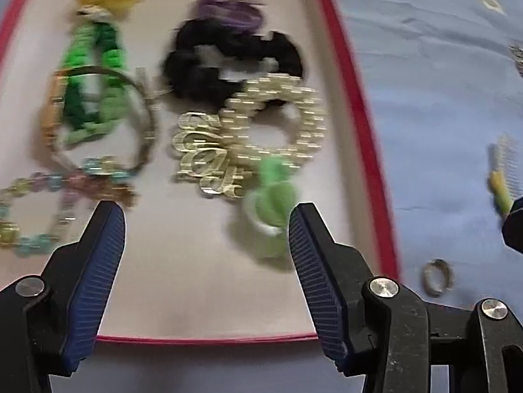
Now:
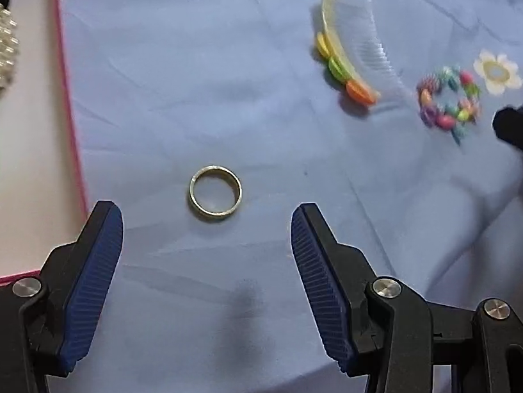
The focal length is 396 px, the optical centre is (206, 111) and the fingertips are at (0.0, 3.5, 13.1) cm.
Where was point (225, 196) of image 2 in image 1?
[441, 281]
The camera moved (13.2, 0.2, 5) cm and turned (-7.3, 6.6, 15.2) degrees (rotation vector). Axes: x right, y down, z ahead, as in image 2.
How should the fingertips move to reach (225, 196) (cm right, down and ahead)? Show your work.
Same point in image 1: (441, 281)
Lens distortion: too large to triangulate
Estimated depth ~ 17.3 cm
Right of the camera = (x - centre x) * depth / focal length = (225 - 206) * 17.3 / 396 = 0.8 cm
Down from the camera = (y - centre y) * depth / focal length = (196 - 111) * 17.3 / 396 = 3.7 cm
From the fingertips = (right, down, depth) - fingertips = (0.8, 3.7, 17.3) - (0.0, 3.5, 13.1) = (0.8, 0.2, 4.2) cm
If I closed now, would that point be between the fingertips? no
